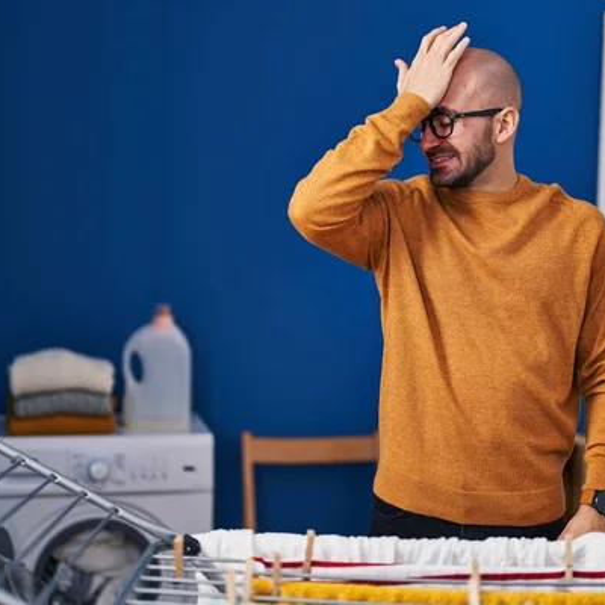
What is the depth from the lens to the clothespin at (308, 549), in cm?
145.0
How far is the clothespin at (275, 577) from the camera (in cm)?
138.1
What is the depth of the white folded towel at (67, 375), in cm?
326.0
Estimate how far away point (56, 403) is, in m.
3.197
